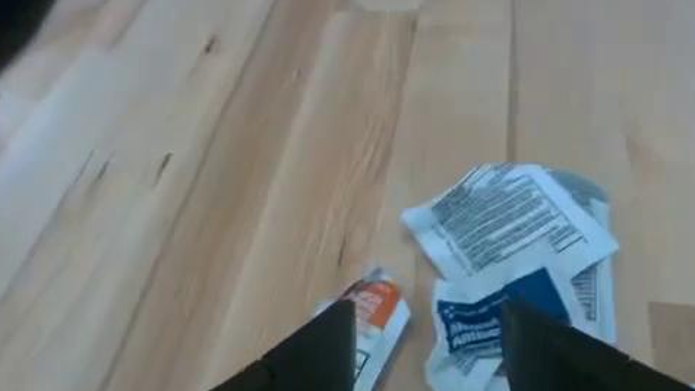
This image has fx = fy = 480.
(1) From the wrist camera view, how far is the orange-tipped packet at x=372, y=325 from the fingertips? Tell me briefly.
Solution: Around 0.040 metres, I'd say.
